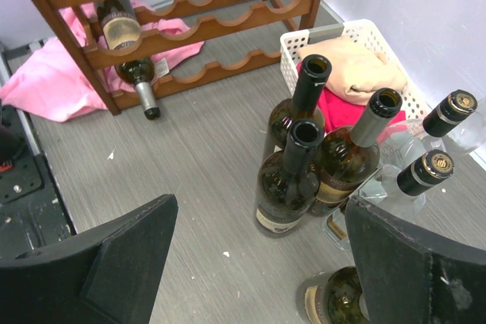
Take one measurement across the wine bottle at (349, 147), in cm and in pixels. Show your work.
Actual span: about 6.8 cm
Edge pixels: (333, 131), (373, 171)
Apparent span = sqrt((373 - 333)^2 + (171 - 131)^2) = 57 px
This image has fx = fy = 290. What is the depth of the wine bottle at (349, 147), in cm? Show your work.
Distance = focal length * actual span / apparent span = 290 * 6.8 / 57 = 34.6 cm
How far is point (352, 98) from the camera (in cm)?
49.8
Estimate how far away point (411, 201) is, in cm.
30.8
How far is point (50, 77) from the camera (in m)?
0.591
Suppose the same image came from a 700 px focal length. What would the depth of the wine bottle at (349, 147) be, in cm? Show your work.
Distance = focal length * actual span / apparent span = 700 * 6.8 / 57 = 83.5 cm
